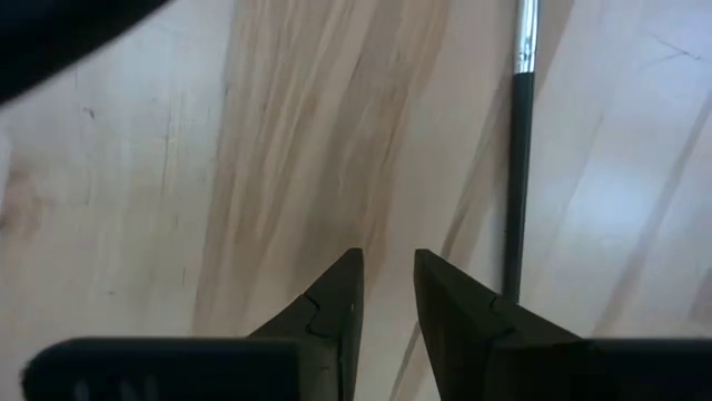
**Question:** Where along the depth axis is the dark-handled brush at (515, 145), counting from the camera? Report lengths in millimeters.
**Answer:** 127 millimeters, roughly.

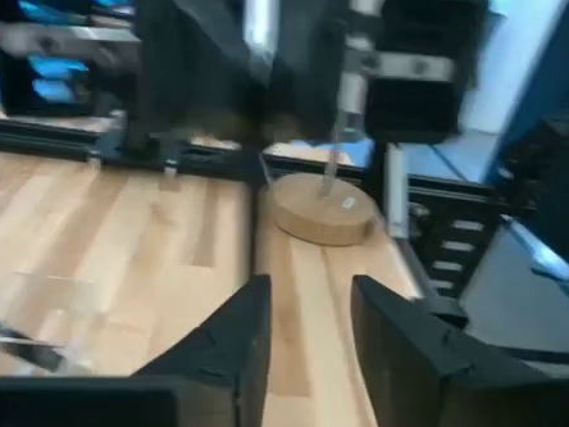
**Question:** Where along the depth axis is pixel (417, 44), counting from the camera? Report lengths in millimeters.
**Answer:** 167 millimeters, roughly.

